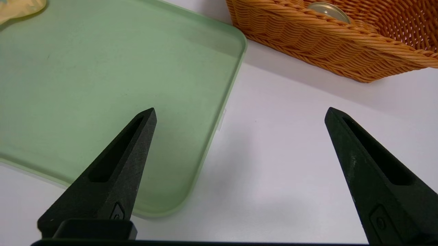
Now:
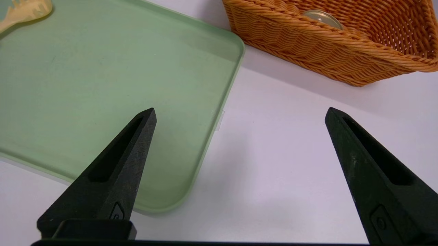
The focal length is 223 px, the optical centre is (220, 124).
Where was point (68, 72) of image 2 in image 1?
[64, 71]
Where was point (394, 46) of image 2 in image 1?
[404, 40]
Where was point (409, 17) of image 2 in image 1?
[421, 9]
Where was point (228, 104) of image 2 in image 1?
[229, 102]
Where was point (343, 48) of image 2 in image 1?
[351, 42]
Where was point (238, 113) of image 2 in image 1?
[240, 112]
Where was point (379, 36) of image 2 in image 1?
[388, 29]
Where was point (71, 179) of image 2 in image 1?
[68, 183]
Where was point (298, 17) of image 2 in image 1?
[303, 11]
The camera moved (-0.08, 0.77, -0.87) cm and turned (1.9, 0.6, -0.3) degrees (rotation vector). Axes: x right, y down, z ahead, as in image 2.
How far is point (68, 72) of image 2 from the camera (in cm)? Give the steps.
Same point in image 1: (64, 71)
Lens distortion: small
Without the rotation = (64, 71) rotated by (-1.9, -0.6, 0.3) degrees = (62, 78)
Parallax in x = 62 − 68 = -6 px, too small to triangulate
Depth ≈ 27.1 cm
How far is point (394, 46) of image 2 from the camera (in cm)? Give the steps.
Same point in image 1: (404, 40)
Lens distortion: small
Without the rotation = (404, 40) rotated by (-1.9, -0.6, 0.3) degrees = (398, 50)
Parallax in x = 398 − 394 = 4 px, too small to triangulate
Depth ≈ 32.7 cm
